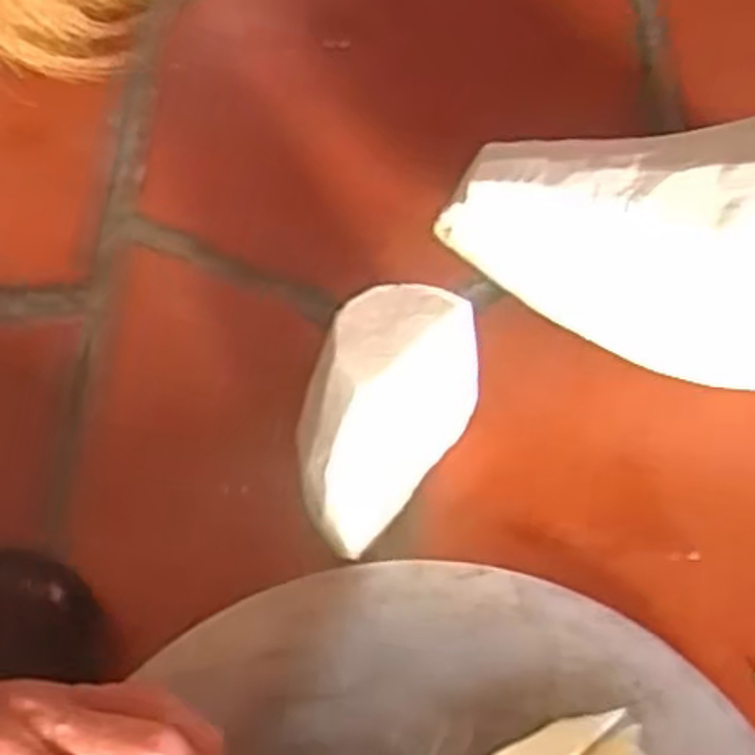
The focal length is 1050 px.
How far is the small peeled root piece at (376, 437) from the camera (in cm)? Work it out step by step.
Opposite edges: (436, 286), (340, 556)
True size ≈ 11.6 cm
Apparent size = √((436 − 340)² + (556 − 286)²) = 287 px
Distance = focal length × true size / apparent size = 1050 × 11.6 / 287 = 42.4 cm
